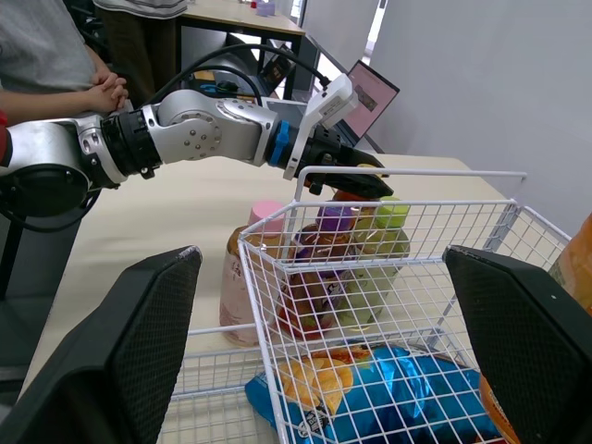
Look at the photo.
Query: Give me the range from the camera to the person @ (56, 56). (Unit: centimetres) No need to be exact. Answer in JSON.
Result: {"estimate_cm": 90}
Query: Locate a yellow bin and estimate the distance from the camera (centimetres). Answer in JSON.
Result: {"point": null, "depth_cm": null}
